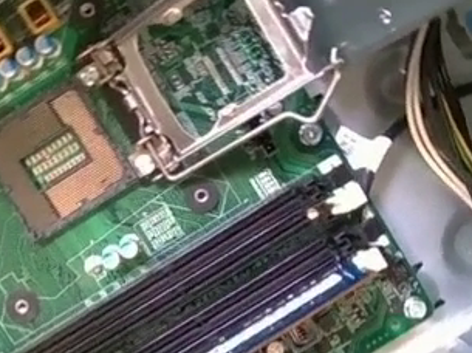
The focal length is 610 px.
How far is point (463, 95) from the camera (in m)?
0.216
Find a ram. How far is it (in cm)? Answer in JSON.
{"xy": [285, 315], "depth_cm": 19.4}
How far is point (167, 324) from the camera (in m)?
0.213
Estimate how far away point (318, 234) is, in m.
0.209
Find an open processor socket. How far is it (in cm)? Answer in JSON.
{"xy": [53, 158], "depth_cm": 21.3}
